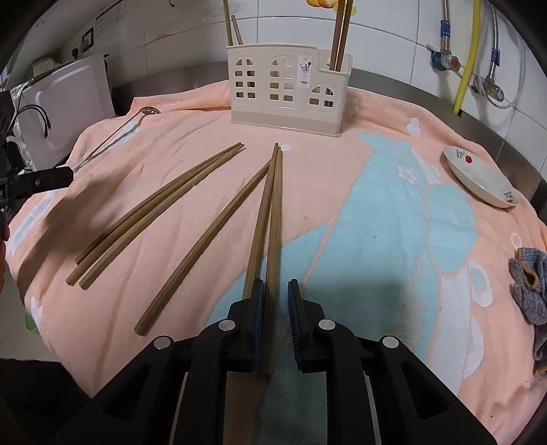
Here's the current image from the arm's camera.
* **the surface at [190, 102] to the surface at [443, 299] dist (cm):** 53.8
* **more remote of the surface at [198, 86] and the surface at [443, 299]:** surface at [198, 86]
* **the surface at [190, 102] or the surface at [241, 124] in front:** surface at [241, 124]
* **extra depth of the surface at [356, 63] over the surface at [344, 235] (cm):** 13.7
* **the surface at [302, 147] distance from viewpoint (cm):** 26.2
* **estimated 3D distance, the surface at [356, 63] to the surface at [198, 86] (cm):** 35.3
